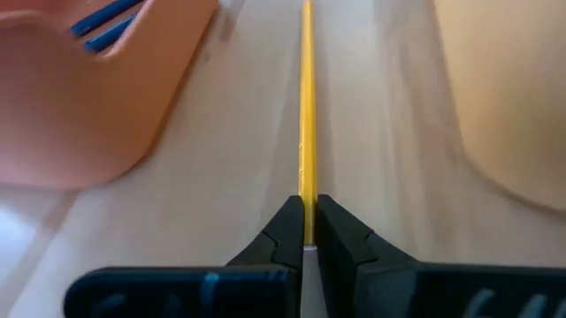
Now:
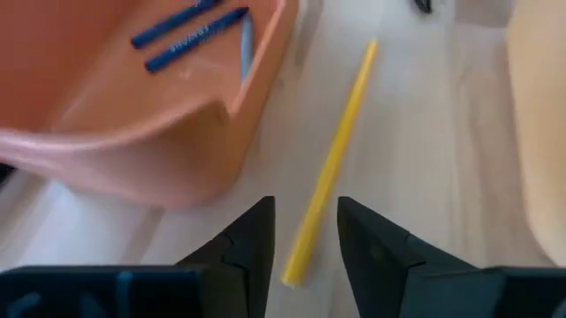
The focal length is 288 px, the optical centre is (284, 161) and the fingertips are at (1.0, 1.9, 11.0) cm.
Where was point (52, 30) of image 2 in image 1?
out of view
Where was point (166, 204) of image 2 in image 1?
[73, 183]
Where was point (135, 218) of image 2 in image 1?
[44, 206]
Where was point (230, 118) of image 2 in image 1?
[104, 61]
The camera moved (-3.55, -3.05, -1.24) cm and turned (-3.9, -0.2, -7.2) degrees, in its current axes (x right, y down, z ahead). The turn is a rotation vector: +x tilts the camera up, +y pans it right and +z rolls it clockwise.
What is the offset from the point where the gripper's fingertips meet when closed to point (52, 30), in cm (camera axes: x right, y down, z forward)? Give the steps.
Same point in image 1: out of view, so can't triangulate
Depth ≈ 16.5 cm
Right of the camera ≈ -13.5 cm
Down from the camera ≈ -7.6 cm
From the fingertips = (right, down, depth) − fingertips = (-13.5, -7.6, 16.5) − (1.0, 1.9, 11.0) = (-14.5, -9.5, 5.5) cm
Between the fingers? no
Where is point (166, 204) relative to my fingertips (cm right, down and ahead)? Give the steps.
Same point in image 1: (73, 183)
Lens distortion: small
Corrected for the turn = (73, 183) rotated by (3.9, 0.2, 7.2) degrees = (75, 137)
Disparity in x = 75 − 166 = -91 px
Pixels from centre = 75 − 284 = -209 px
Depth = (focal length × move right − pixels from centre × move ahead) / disparity = (288 × (-3.55) − (-209) × (-1.24)) / (-91) = (-1022.4 − 259.16) / (-91) = -1281.56 / (-91) = 14.1 cm
Right of the camera = (x − centre x) × depth / focal length = (166 − 284) × 14.1 / 288 = -5.8 cm
Down from the camera = (y − centre y) × depth / focal length = (204 − 161) × 14.1 / 288 = 2.1 cm
From the fingertips = (right, down, depth) − fingertips = (-5.8, 2.1, 14.1) − (1.0, 1.9, 11.0) = (-6.8, 0.2, 3.1) cm
Between the fingers? no
